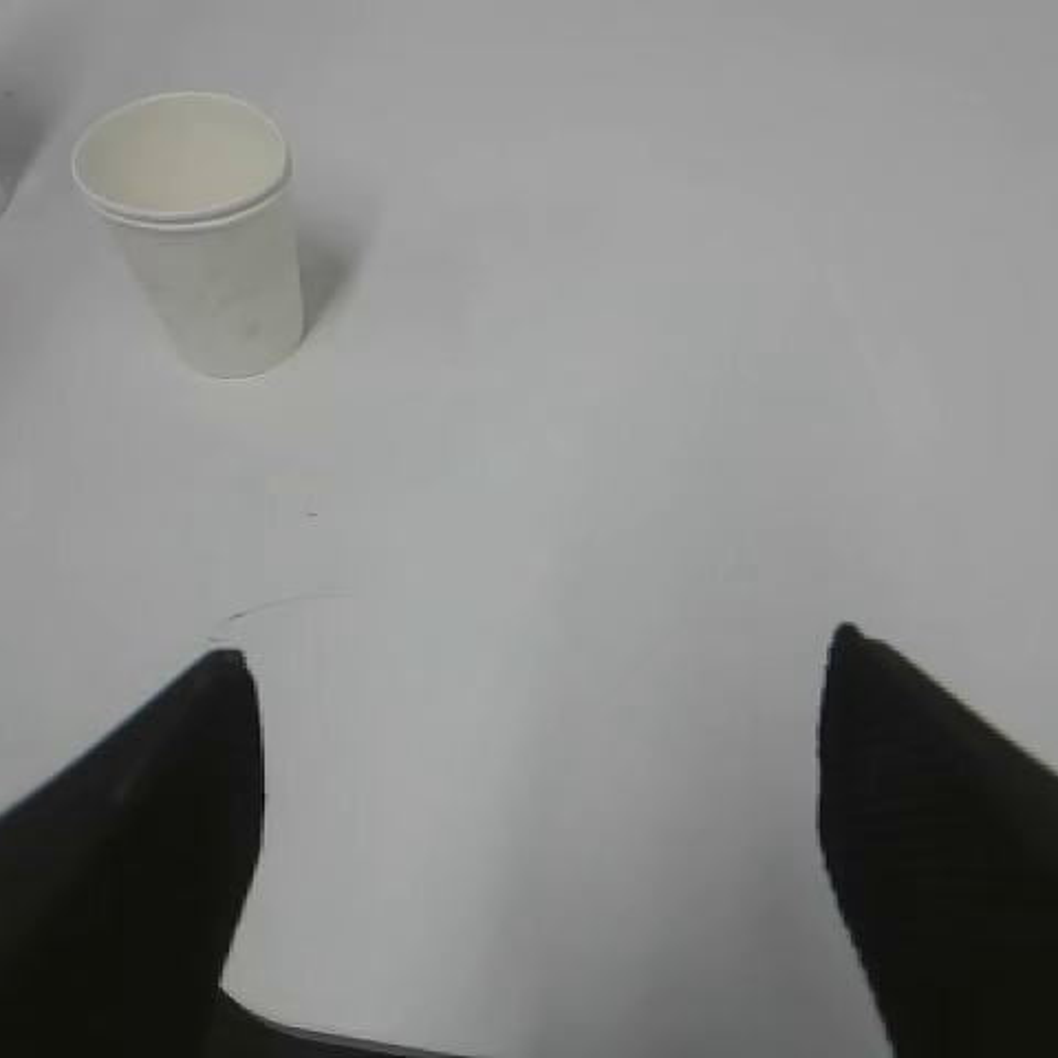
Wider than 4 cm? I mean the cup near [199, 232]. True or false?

true

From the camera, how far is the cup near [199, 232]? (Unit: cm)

36.4 cm

